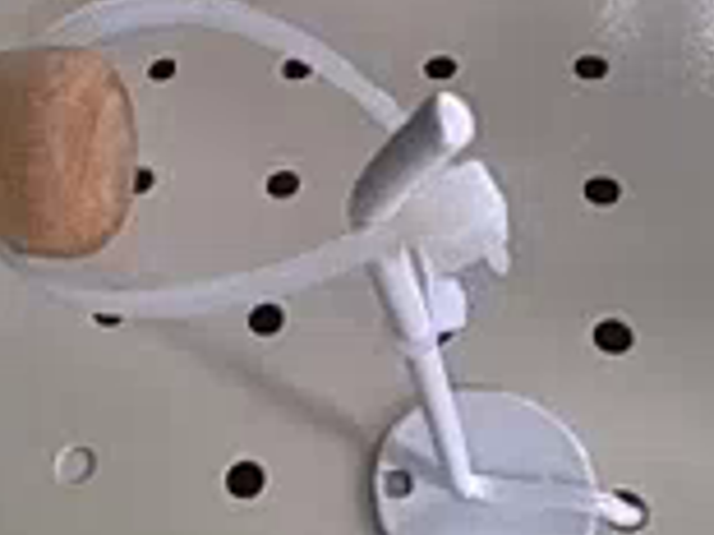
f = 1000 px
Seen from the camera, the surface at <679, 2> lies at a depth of 0.210 metres.
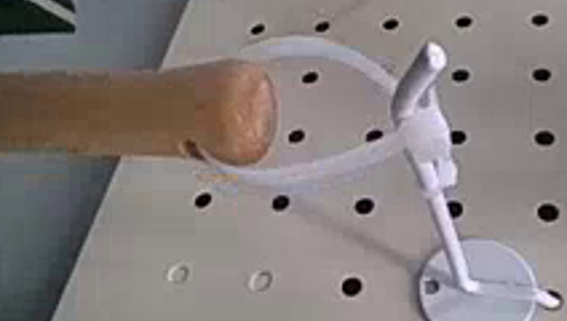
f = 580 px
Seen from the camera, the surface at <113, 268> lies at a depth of 0.200 metres.
